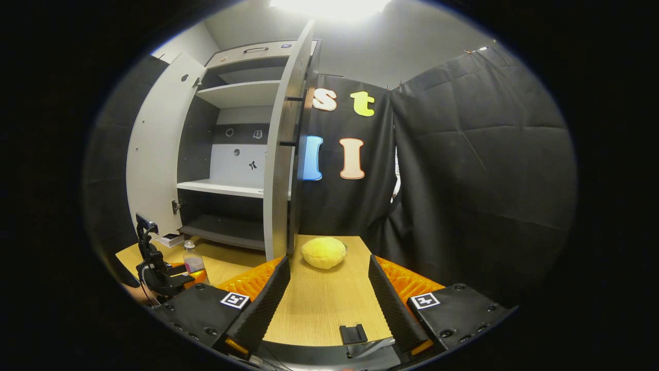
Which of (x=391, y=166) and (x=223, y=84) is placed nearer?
(x=223, y=84)

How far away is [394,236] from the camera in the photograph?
97.0cm

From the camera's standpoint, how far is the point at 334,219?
3.449 ft

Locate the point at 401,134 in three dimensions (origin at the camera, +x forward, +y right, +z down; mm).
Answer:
(964, 477, -408)

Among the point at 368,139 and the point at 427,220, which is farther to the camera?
the point at 368,139

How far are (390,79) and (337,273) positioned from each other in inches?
67.87

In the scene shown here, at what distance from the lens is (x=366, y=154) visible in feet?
3.410

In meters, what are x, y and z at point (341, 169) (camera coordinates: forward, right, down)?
(1.011, 0.071, -0.134)

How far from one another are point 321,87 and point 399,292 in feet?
4.093

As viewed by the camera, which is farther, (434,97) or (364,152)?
(364,152)

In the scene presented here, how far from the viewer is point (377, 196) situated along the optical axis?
1.064 m

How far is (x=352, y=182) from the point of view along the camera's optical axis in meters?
1.036

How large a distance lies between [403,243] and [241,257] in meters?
0.867

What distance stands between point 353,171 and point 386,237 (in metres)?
0.544

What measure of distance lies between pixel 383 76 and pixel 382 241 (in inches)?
62.88

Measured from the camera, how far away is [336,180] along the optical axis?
39.86 inches

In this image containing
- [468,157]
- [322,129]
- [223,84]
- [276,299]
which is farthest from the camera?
[322,129]

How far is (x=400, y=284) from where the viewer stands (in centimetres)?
9.1

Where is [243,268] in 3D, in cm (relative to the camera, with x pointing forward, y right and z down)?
(50.1, -33.6, 35.2)

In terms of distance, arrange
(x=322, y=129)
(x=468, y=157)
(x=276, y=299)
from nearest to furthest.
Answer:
(x=276, y=299), (x=468, y=157), (x=322, y=129)

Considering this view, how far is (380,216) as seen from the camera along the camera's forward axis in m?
1.087

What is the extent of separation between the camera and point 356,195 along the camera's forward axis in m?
1.059

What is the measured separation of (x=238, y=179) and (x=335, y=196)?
0.592 meters
